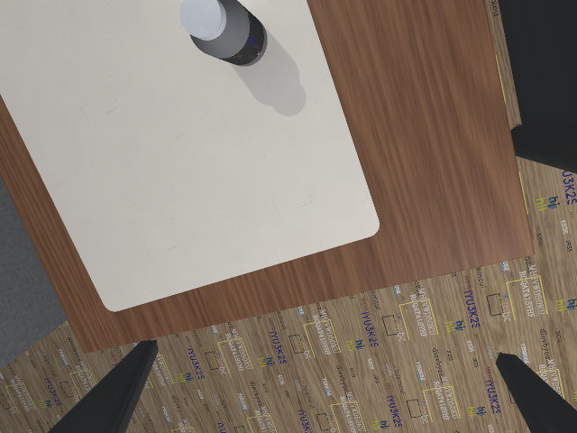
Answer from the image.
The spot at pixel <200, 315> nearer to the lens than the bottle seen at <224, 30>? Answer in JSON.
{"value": false}
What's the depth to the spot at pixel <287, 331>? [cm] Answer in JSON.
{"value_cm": 141.0}
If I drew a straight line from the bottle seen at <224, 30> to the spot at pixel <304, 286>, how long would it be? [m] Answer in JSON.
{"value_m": 0.270}
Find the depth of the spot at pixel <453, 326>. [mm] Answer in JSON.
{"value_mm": 1307}
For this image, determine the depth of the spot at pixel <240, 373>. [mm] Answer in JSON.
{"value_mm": 1487}
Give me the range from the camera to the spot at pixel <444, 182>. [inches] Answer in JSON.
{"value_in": 15.5}
